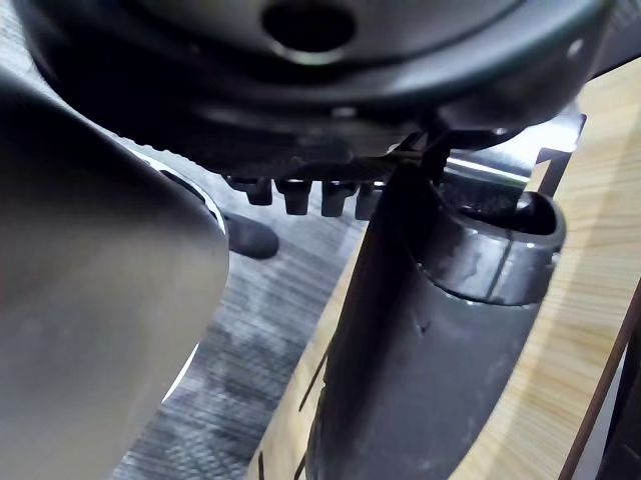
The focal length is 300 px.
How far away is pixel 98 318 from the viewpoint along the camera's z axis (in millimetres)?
88

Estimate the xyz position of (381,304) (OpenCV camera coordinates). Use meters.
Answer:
(0.009, 0.010, 0.059)

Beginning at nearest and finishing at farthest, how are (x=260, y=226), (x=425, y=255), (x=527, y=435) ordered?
1. (x=425, y=255)
2. (x=527, y=435)
3. (x=260, y=226)

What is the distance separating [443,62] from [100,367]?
0.388ft

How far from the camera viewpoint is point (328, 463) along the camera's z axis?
73mm

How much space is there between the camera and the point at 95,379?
0.302ft

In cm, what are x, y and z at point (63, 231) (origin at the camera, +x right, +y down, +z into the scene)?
(-6.7, -0.6, 7.4)

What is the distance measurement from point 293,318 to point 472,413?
591mm

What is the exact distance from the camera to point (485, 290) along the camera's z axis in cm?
5.1

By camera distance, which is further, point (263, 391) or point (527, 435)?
point (263, 391)

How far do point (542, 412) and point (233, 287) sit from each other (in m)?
0.545

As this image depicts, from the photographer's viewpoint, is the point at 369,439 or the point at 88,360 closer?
the point at 369,439

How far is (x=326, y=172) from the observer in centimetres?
9.2

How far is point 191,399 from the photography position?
0.610 metres

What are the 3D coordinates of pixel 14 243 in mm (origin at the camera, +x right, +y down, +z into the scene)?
(-69, -3, 64)

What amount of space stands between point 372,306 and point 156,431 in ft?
2.415

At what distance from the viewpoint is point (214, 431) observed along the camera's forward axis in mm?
621

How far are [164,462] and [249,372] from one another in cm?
24.8

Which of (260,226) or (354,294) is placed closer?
(354,294)

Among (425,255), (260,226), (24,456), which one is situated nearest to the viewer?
(425,255)

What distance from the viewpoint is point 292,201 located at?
13.0 centimetres

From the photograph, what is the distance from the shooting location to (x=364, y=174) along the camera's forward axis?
0.089 m
